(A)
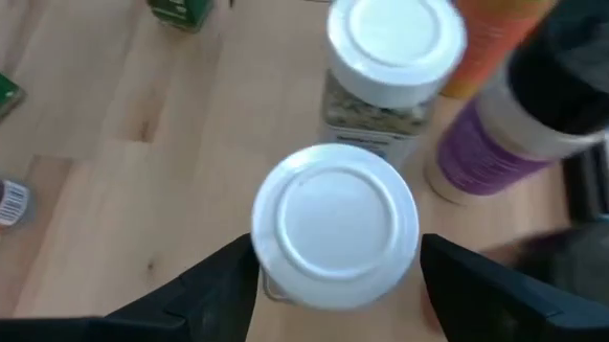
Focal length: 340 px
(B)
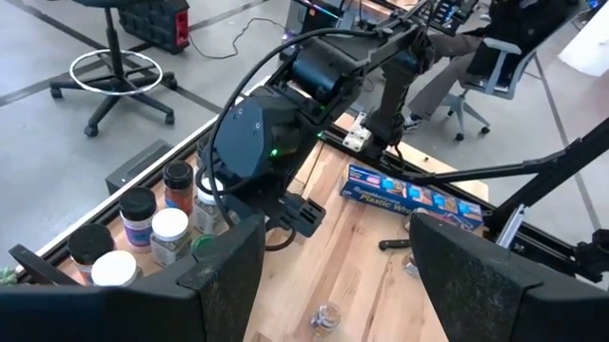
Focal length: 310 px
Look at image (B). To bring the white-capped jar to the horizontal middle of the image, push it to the right.
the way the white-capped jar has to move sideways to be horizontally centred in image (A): left.
